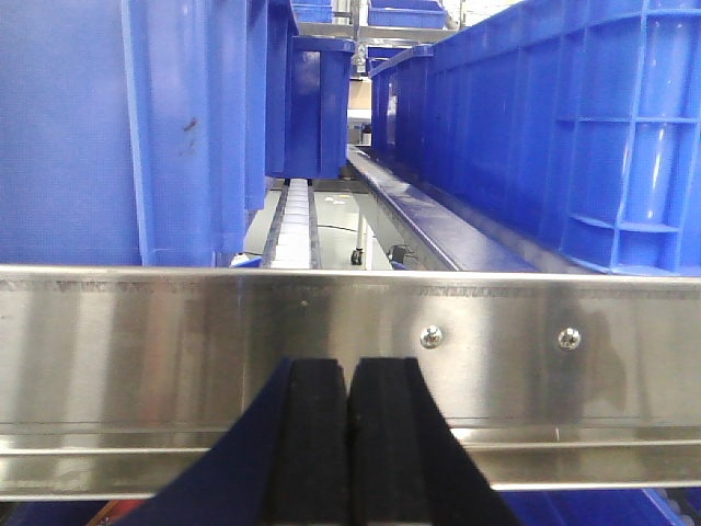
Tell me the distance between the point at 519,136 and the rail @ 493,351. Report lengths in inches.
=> Looks like 8.4in.
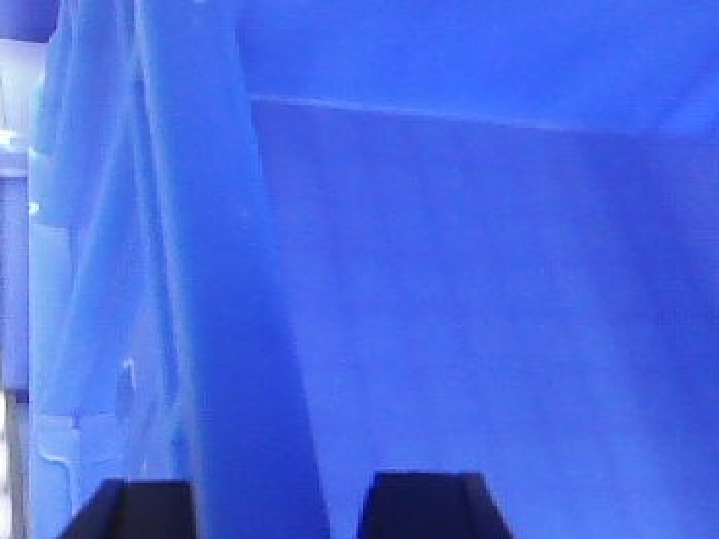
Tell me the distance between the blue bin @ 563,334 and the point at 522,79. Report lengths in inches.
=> Looks like 3.7in.
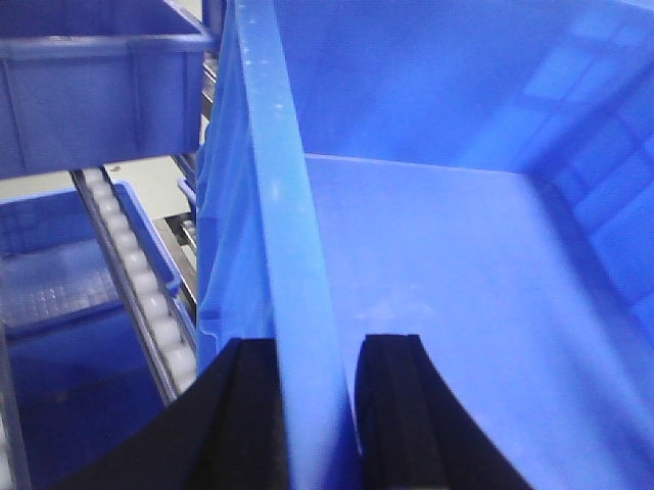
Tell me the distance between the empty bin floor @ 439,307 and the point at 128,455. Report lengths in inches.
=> Looks like 10.8in.
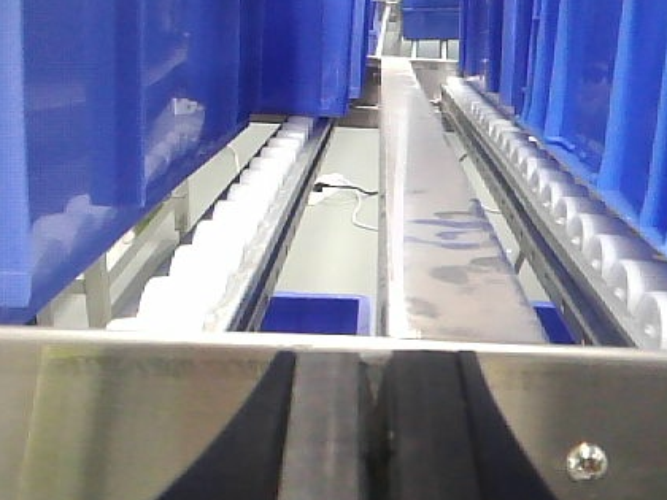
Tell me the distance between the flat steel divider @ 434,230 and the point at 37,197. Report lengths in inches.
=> Looks like 5.9in.
